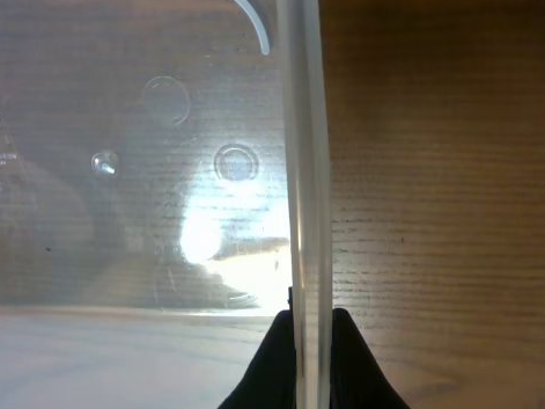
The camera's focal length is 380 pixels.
the camera and the spot at (x=194, y=29) more than 9.1 in apart?
[A] No
[B] Yes
A
Does the spot at (x=314, y=86) sit beyond the 3.2 in mark from the camera?
[A] Yes
[B] No
A
what depth is the spot at (x=243, y=158) at
[A] 13.6 in
[B] 6.6 in
B
At what distance from the camera does the spot at (x=501, y=140) appear?
[A] 3.9 in
[B] 5.9 in
B
Range to the spot at (x=513, y=188)?
[A] 6.1 in
[B] 13.0 in
A
Please tell me the depth of the spot at (x=339, y=86) as seen from the camera.
[A] 5.9 in
[B] 3.3 in
A
Estimate the camera's range to the spot at (x=229, y=367).
[A] 18.7 in
[B] 28.1 in
[C] 12.5 in
[D] 8.3 in
D
Between the spot at (x=229, y=367) and the spot at (x=194, y=29), how far is it?
[A] 3.3 in
[B] 13.6 in
[C] 27.3 in
[D] 6.7 in
D
